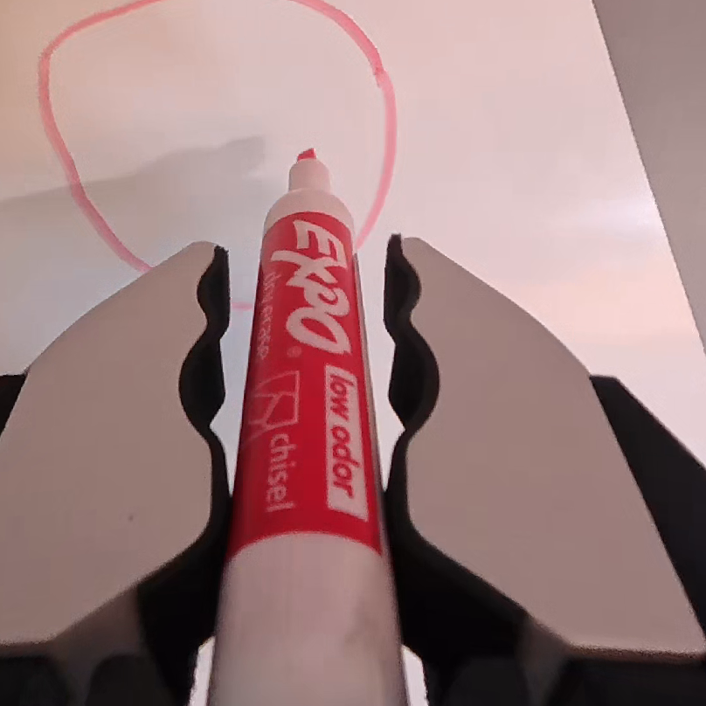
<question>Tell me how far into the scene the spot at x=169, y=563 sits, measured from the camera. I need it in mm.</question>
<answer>70</answer>
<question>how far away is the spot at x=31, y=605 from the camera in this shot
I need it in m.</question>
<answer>0.066</answer>
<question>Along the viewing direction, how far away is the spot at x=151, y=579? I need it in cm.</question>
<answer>6.9</answer>
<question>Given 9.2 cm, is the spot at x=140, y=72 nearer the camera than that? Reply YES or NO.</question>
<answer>NO</answer>
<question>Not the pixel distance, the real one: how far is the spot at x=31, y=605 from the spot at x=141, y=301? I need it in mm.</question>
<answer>51</answer>
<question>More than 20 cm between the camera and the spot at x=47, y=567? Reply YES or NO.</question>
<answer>NO</answer>
